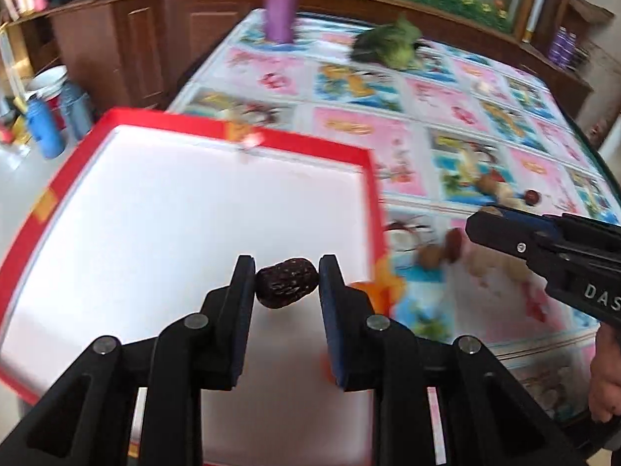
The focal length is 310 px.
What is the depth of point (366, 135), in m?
0.33
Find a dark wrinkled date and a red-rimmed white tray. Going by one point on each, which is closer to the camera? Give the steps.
Dark wrinkled date: pixel (289, 281), depth ≈ 11.1 cm
Red-rimmed white tray: pixel (145, 220), depth ≈ 21.7 cm
Comparison: 11.1 < 21.7
Closer to the camera: dark wrinkled date
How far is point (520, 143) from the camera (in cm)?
36.9
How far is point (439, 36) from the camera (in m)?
1.16
